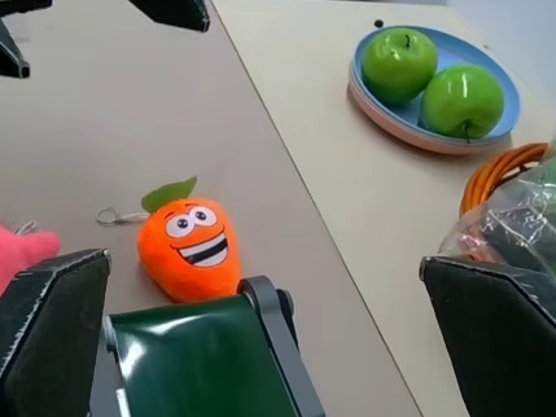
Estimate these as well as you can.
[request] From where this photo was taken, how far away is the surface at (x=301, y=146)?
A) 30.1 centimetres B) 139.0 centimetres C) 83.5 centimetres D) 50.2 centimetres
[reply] D)
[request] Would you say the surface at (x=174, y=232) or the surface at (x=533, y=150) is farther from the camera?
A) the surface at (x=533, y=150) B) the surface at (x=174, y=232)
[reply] A)
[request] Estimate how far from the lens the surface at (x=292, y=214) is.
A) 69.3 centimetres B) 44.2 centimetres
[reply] B)
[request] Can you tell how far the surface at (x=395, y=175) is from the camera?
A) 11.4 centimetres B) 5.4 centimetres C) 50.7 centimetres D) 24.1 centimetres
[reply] C)
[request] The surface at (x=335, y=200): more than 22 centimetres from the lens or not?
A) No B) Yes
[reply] B)
